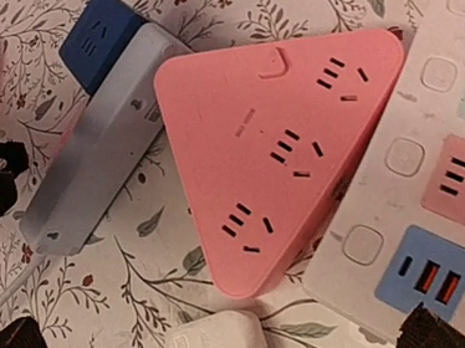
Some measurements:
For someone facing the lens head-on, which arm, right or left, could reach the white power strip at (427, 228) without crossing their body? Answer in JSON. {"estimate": "left"}
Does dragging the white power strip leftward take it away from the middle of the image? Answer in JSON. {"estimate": "no"}
